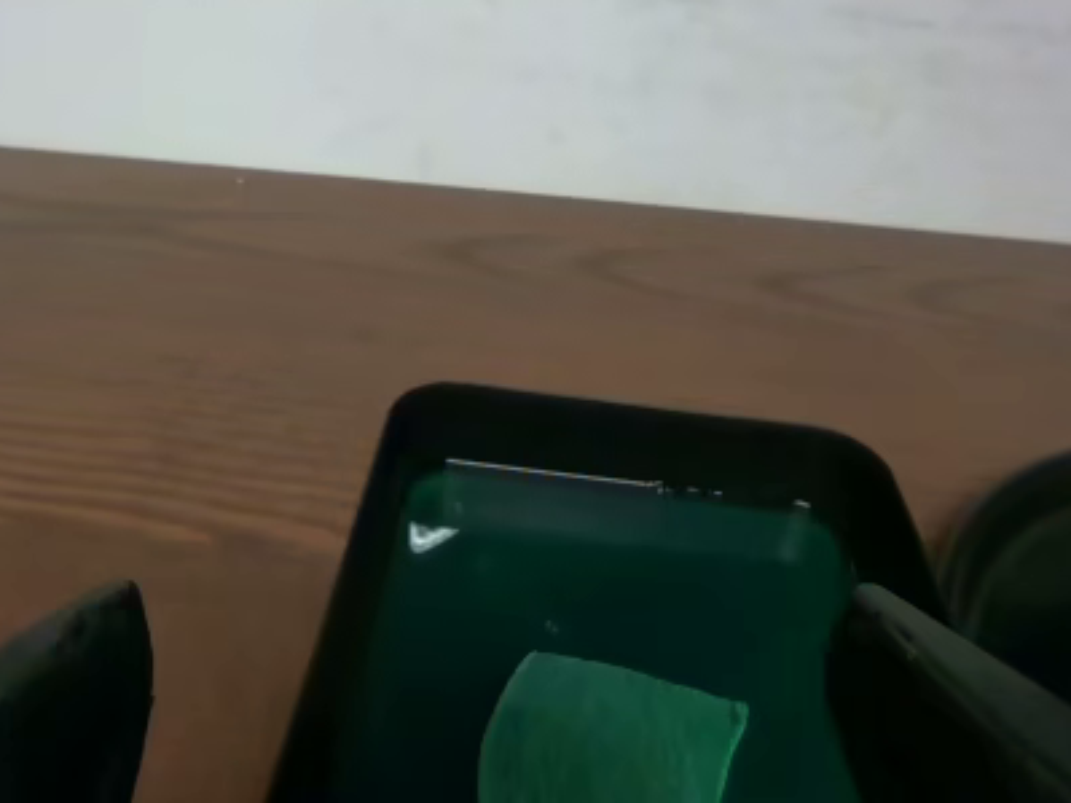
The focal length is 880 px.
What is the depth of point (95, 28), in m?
0.577
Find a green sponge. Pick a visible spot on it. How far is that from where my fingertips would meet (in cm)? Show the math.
Where the fingertips would meet: pixel (482, 630), depth: about 9.5 cm
Green sponge: pixel (602, 734), depth: about 23.3 cm
Ahead = object depth - fingertip depth = 23.3 - 9.5 = 13.8 cm
Right of the fingertips: about 3.1 cm
Down from the fingertips: about 7.7 cm
Total distance = sqrt(ahead^2 + right^2 + down^2) = sqrt(13.8^2 + 3.1^2 + 7.7^2) = 16.1 cm
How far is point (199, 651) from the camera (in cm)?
28.0
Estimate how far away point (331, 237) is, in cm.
53.9
